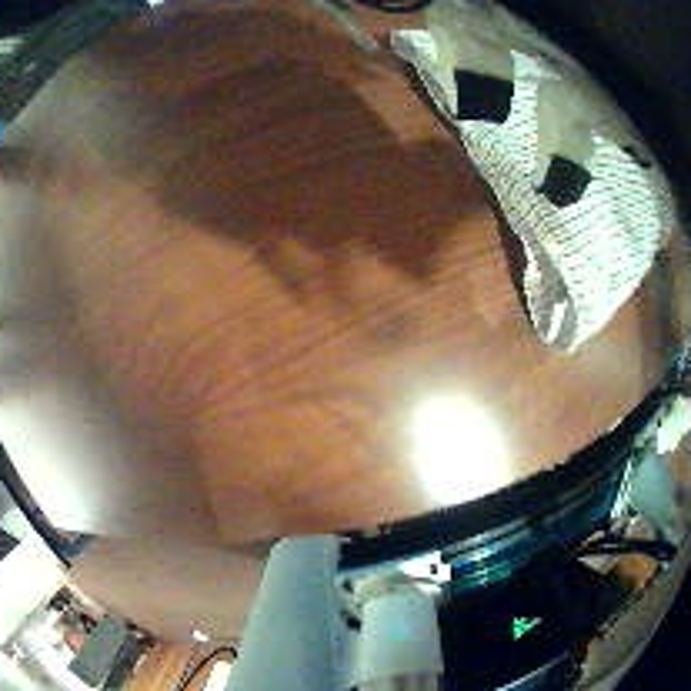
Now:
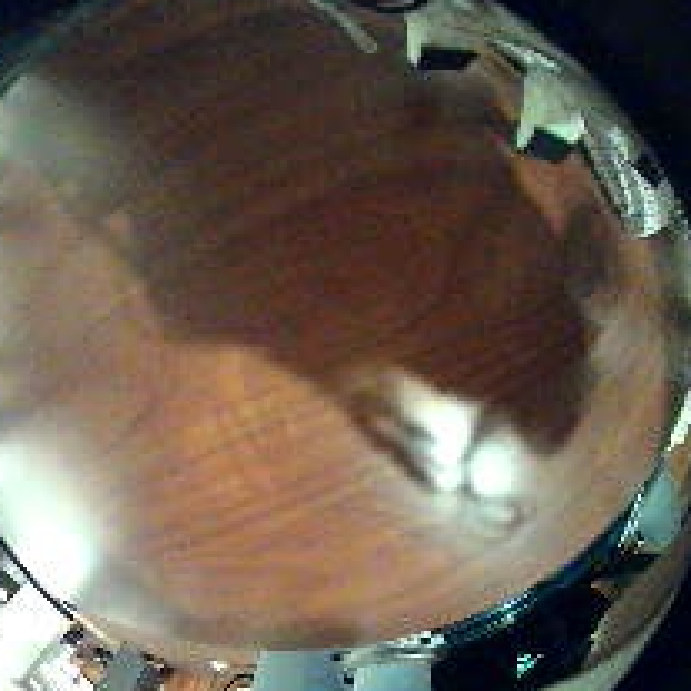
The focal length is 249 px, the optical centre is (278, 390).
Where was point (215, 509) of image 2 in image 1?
[310, 322]
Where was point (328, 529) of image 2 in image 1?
[392, 338]
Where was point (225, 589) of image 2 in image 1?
[291, 425]
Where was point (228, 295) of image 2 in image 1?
[345, 180]
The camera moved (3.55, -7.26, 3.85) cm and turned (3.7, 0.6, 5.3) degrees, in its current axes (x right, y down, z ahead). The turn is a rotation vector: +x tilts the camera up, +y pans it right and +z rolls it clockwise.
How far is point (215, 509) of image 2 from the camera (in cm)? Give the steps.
Match in image 1: (310, 322)
Lens distortion: too large to triangulate
Depth: about 8.7 cm
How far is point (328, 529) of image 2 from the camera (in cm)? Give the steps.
Match in image 1: (392, 338)
Lens distortion: too large to triangulate
Depth: about 8.1 cm
